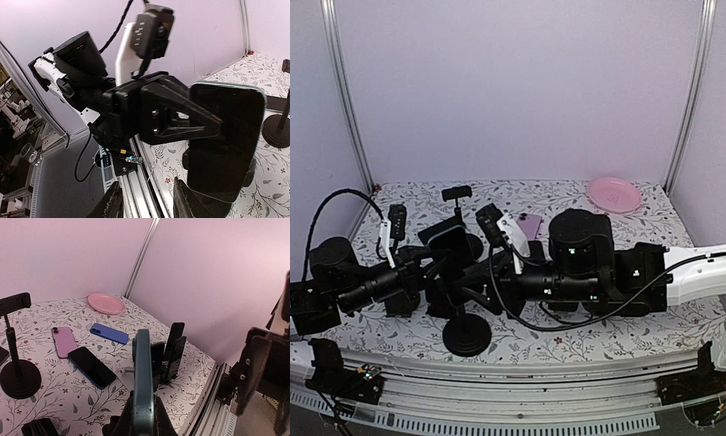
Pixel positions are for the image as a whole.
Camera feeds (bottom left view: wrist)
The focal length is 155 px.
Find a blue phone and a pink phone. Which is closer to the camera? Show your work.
Blue phone: at (109, 333), depth ≈ 57.9 cm
Pink phone: at (63, 340), depth ≈ 44.8 cm
Comparison: 44.8 < 57.9
Closer to the camera: pink phone
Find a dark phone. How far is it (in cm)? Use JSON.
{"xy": [92, 366], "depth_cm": 40.6}
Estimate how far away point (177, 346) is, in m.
0.425
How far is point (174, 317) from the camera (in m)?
0.860
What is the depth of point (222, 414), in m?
0.417
